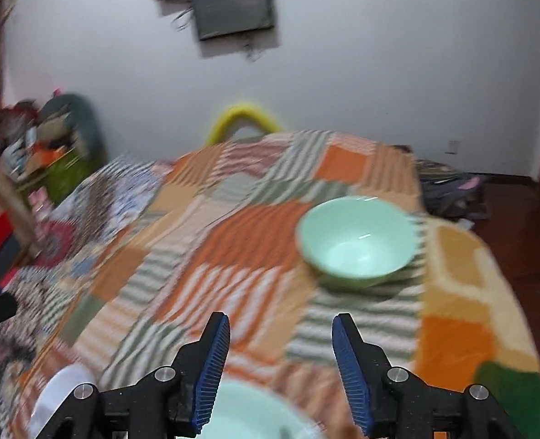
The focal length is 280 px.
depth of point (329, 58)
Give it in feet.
4 ft

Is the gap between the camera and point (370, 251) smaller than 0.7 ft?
no

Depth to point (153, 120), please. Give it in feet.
5 ft

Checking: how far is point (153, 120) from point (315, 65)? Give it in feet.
3 ft

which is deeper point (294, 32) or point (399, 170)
point (294, 32)

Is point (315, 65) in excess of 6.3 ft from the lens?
no

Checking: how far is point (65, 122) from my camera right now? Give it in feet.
4 ft

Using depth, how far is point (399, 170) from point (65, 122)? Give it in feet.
6 ft

